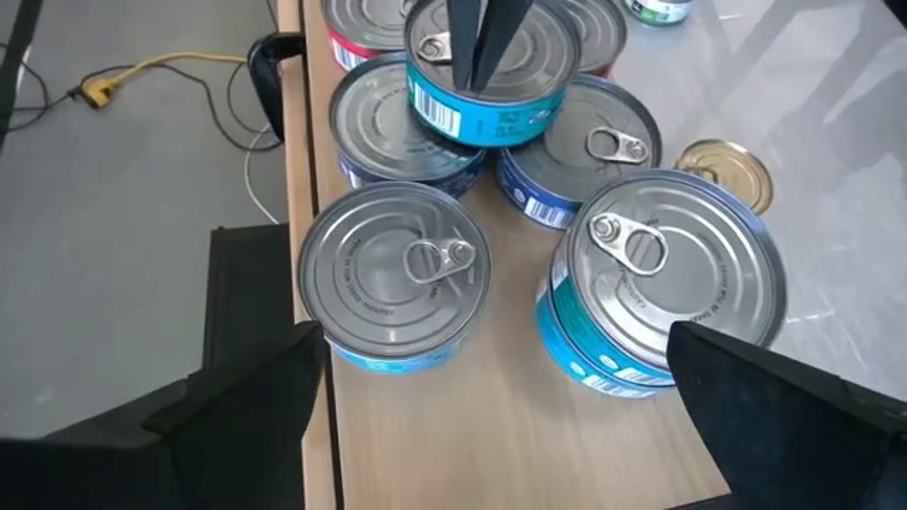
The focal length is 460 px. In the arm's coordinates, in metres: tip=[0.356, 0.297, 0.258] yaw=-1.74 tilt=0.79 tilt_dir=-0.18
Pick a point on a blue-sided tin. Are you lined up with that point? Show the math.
Blue-sided tin: pixel (391, 149)
Going straight down, the gripper lands at: (479, 403)
Error right in the image: about -0.042 m
Error up in the image: about 0.117 m
Image right, in the arm's axes = (cos(yaw), sin(yaw)) = (cos(-1.74), sin(-1.74)) = (-0.168, -0.986)
Image up, in the arm's axes = (-sin(yaw), cos(yaw)) = (0.986, -0.168)
Move = error right * image right + error up * image up = -0.042 * (-0.168, -0.986) + 0.117 * (0.986, -0.168) = (0.122, 0.022) m
New position = tip + move = (0.356, 0.297) + (0.122, 0.022) = (0.478, 0.319) m
Distance to move = sqrt(0.122^2 + 0.022^2) = 0.124 m
Lined up (within 0.02 m)? 0.124 >= 0.02, so no
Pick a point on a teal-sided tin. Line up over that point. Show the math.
Teal-sided tin: pixel (666, 255)
Going straight down, the gripper lands at: (479, 403)
Error right in the image: about 0.071 m
Error up in the image: about 0.047 m
Image right, in the arm's axes = (cos(yaw), sin(yaw)) = (cos(-1.74), sin(-1.74)) = (-0.168, -0.986)
Image up, in the arm's axes = (-sin(yaw), cos(yaw)) = (0.986, -0.168)
Move = error right * image right + error up * image up = 0.071 * (-0.168, -0.986) + 0.047 * (0.986, -0.168) = (0.034, -0.078) m
New position = tip + move = (0.356, 0.297) + (0.034, -0.078) = (0.390, 0.219) m
Distance to move = sqrt(0.034^2 + (-0.078)^2) = 0.085 m
Lined up to begin with (within 0.02 m)? 0.085 >= 0.02, so no
